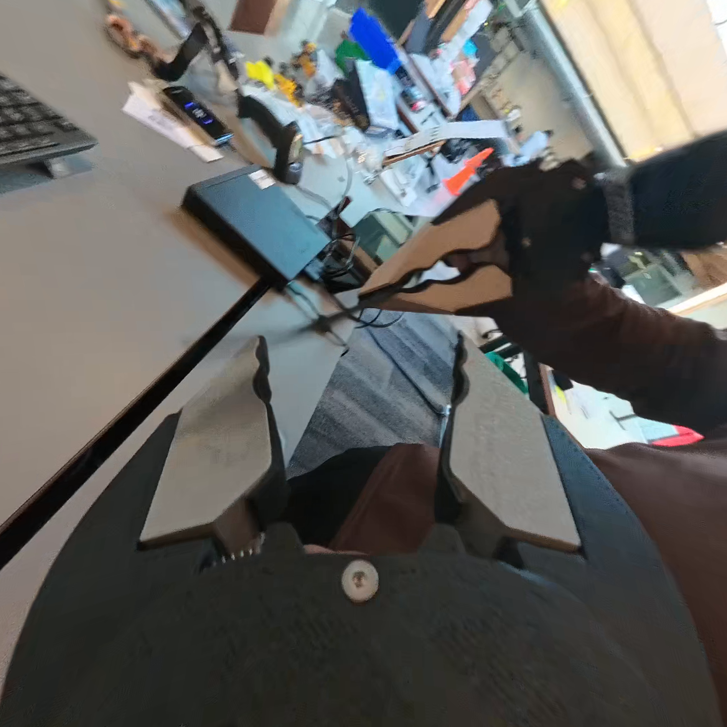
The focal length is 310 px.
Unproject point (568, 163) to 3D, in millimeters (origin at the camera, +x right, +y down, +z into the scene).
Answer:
(123, -120, 187)

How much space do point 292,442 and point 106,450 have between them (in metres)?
0.19

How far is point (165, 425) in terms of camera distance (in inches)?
3.31

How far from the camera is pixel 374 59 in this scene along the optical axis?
1741 mm

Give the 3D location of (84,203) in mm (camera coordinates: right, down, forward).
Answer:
(-324, -186, 359)

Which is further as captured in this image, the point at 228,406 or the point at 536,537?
the point at 228,406

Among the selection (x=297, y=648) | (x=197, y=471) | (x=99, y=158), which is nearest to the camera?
(x=297, y=648)

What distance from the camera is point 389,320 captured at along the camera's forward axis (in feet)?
6.99

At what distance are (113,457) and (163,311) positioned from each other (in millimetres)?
172

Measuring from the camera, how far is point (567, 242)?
0.20 meters

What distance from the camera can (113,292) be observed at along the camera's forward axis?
1.111 ft

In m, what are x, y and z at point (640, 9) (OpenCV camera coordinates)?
(3.773, -4.808, 4.249)

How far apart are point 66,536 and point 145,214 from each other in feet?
1.23

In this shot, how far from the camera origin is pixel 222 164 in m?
0.55

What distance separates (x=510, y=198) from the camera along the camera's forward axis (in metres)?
0.19

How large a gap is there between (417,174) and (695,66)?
239.35 inches

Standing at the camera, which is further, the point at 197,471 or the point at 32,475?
the point at 32,475

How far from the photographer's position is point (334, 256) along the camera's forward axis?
2.066 ft

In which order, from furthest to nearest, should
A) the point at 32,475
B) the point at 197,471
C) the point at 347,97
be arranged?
the point at 347,97 → the point at 32,475 → the point at 197,471

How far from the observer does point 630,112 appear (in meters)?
4.92

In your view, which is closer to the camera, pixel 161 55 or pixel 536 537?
pixel 536 537

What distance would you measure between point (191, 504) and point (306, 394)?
0.39 m

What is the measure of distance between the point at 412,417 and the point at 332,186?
1350mm
